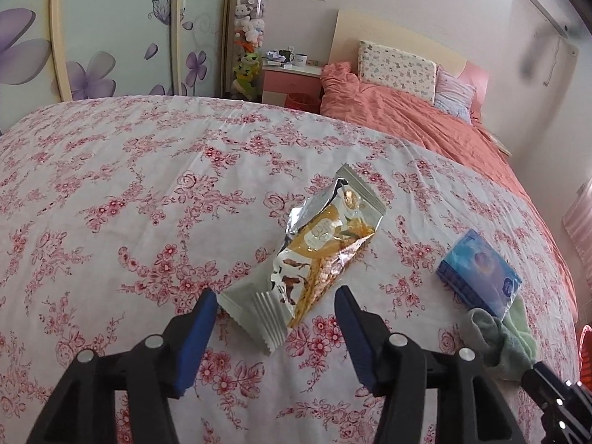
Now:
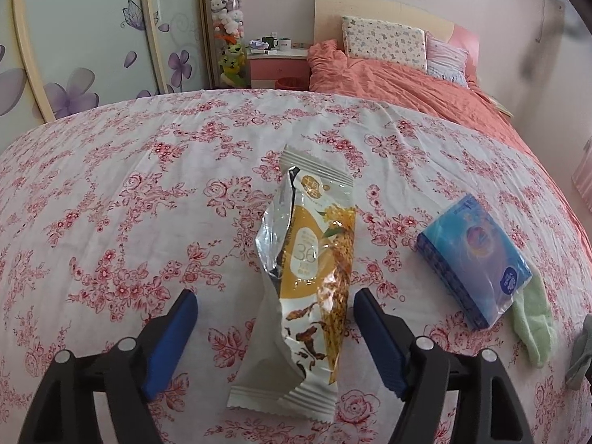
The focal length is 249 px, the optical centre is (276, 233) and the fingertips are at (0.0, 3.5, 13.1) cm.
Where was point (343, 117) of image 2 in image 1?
[373, 150]
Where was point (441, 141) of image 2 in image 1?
[451, 182]
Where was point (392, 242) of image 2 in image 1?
[415, 263]
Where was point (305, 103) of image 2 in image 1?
[340, 132]
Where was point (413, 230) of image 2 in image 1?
[430, 256]
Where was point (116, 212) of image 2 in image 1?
[173, 208]
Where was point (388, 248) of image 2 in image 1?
[412, 268]
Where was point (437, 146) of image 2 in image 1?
[448, 187]
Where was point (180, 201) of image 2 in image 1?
[241, 208]
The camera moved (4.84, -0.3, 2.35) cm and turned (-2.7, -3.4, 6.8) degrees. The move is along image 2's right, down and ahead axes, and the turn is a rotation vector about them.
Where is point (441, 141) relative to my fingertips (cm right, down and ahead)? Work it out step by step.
Same point in image 1: (451, 182)
Lens distortion: too large to triangulate
Depth by eye ~ 22.2 cm
Right of the camera ~ 18.6 cm
Down from the camera ~ -10.4 cm
From the fingertips = (right, down, depth) - fingertips = (18.6, -10.4, 22.2) - (0.0, 3.5, 13.1) = (18.6, -13.9, 9.1) cm
Between the fingers? no
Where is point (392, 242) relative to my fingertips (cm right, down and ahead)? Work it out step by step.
Same point in image 1: (415, 263)
Lens distortion: too large to triangulate
Depth by eye ~ 14.2 cm
Right of the camera ~ 7.2 cm
Down from the camera ~ 0.5 cm
From the fingertips = (right, down, depth) - fingertips = (7.2, 0.5, 14.2) - (0.0, 3.5, 13.1) = (7.2, -3.0, 1.1) cm
Between the fingers? no
